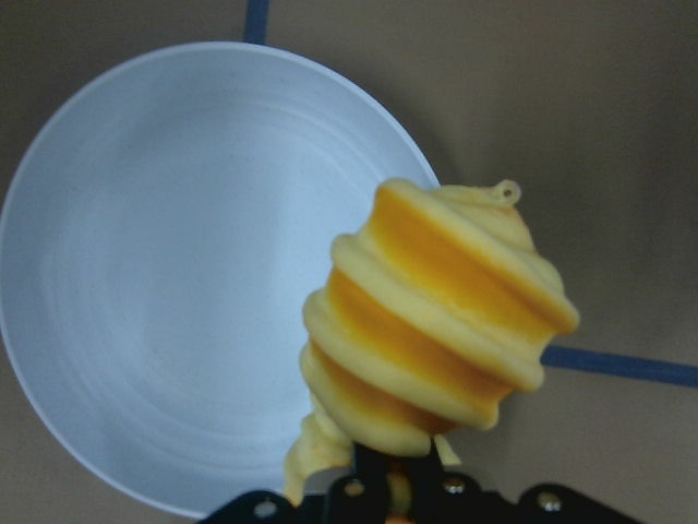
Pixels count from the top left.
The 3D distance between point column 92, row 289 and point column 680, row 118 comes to 0.279 m.
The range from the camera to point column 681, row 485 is 0.238 m.
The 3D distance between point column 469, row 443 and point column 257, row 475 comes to 0.102 m.
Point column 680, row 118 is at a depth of 0.224 m.
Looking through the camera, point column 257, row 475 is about 0.242 m away.
